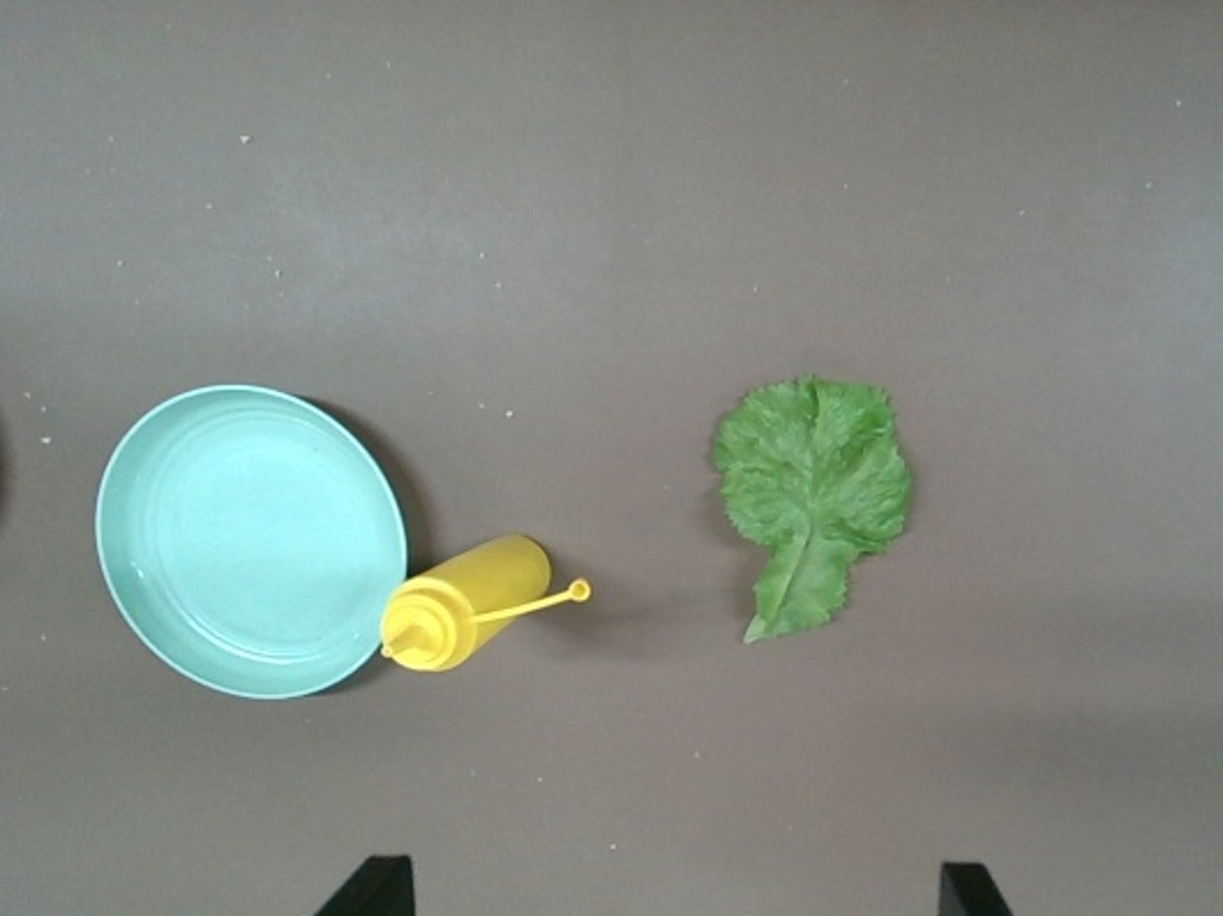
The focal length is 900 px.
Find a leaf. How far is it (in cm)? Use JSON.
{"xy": [818, 485], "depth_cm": 53.9}
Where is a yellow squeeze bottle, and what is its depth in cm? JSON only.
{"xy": [448, 610], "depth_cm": 42.7}
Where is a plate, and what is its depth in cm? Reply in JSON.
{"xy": [248, 517], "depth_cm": 57.0}
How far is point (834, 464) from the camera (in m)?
0.538
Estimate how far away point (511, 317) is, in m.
0.543
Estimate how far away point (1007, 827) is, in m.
0.587
